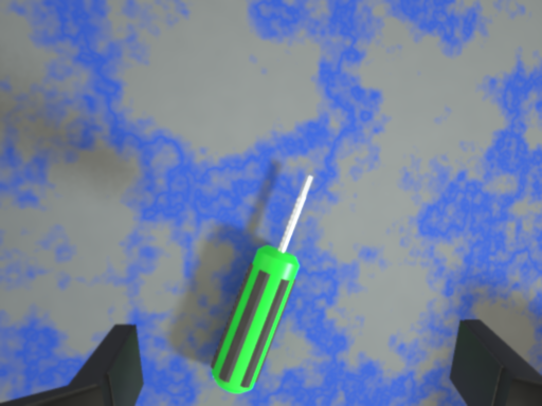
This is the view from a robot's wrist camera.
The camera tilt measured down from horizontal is 76 degrees.
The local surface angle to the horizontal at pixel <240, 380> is 8 degrees.
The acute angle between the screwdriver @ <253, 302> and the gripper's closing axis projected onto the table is 68 degrees.
